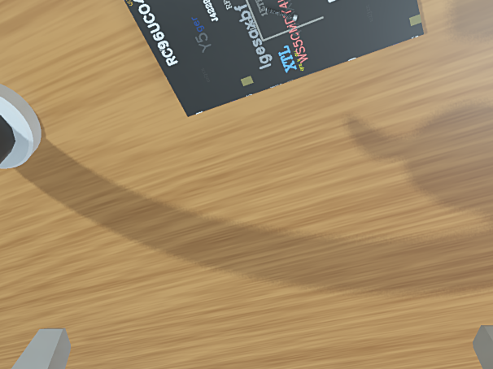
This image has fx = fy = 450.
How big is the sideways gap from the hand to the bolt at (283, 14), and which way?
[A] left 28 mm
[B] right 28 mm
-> B
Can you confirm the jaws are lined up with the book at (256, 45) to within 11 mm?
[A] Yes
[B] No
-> B
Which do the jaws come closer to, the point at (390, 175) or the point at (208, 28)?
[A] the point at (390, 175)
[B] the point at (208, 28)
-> B
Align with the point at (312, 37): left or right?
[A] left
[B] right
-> B
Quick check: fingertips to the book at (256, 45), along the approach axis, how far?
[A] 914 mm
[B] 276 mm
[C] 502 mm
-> B
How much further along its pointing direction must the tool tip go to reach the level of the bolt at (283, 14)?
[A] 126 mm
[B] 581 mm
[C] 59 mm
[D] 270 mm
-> D
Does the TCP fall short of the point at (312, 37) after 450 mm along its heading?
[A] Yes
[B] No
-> B
